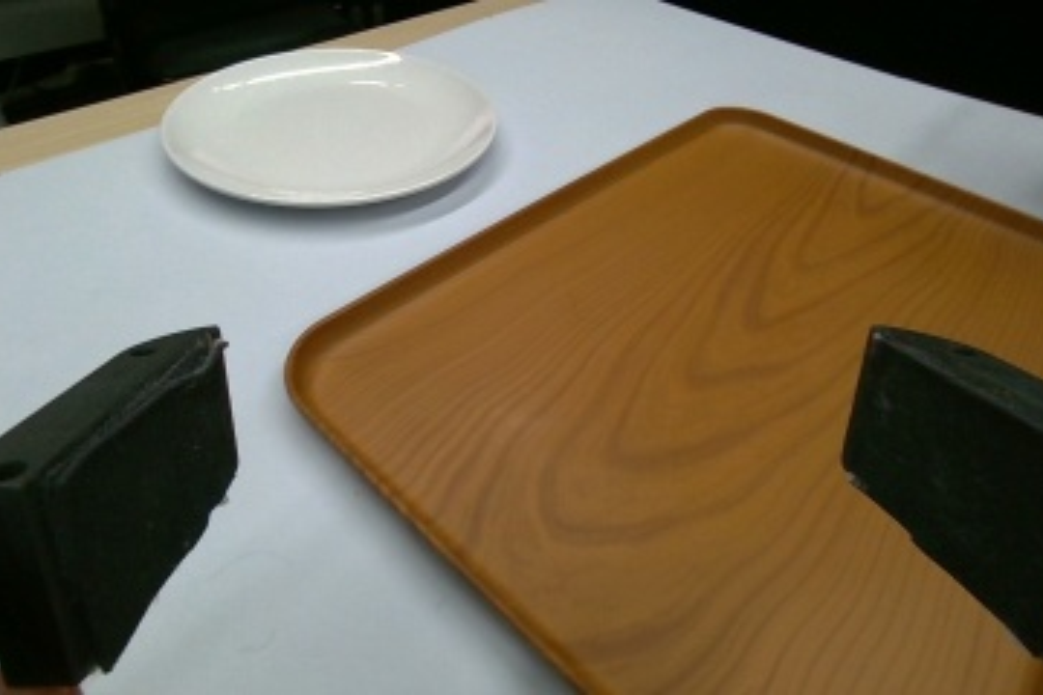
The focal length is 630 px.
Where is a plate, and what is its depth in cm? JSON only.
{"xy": [317, 125], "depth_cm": 40.3}
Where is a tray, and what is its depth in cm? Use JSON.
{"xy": [577, 389], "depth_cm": 25.7}
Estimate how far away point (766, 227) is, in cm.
35.2
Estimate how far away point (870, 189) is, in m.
0.390
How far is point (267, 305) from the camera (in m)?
0.287
